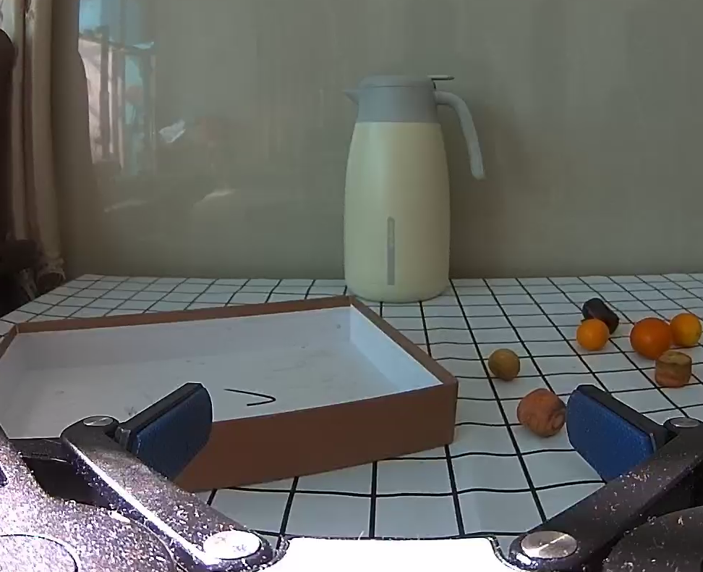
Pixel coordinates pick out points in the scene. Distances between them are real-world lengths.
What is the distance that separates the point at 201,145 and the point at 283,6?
0.237 metres

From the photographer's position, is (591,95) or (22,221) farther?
(22,221)

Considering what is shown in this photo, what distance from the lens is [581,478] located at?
29.6 cm

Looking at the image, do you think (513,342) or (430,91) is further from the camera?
(430,91)

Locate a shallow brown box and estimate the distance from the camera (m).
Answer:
(348, 429), 0.320 m

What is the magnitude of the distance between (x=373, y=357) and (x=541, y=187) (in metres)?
0.419

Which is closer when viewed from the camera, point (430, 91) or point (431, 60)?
point (430, 91)

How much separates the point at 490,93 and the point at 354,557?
2.445ft

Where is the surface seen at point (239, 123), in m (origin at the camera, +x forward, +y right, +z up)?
(0.753, -0.166, 0.233)

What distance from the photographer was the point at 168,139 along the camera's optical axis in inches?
30.19

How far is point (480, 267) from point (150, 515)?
74.1 cm

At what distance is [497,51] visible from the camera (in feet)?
2.288

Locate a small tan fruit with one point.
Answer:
(504, 363)

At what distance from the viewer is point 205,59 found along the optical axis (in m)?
0.733

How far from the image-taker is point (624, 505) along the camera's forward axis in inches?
2.61

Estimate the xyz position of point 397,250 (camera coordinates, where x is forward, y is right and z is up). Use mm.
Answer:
(631, 53, 41)

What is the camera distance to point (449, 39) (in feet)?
2.295

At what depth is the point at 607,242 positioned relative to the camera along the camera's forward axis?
0.750 metres

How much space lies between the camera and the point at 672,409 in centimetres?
36.0

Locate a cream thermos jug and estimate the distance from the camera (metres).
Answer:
[397,192], 0.619 metres
